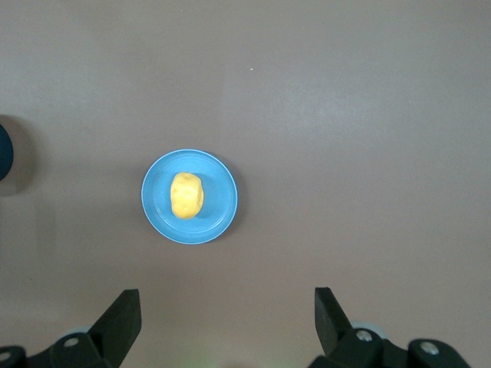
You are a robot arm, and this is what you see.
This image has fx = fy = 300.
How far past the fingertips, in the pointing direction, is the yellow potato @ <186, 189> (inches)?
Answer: About 15.8 inches along the axis.
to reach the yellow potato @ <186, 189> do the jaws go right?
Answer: Nope.
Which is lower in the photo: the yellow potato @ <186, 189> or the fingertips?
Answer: In the photo, the fingertips appear lower than the yellow potato @ <186, 189>.
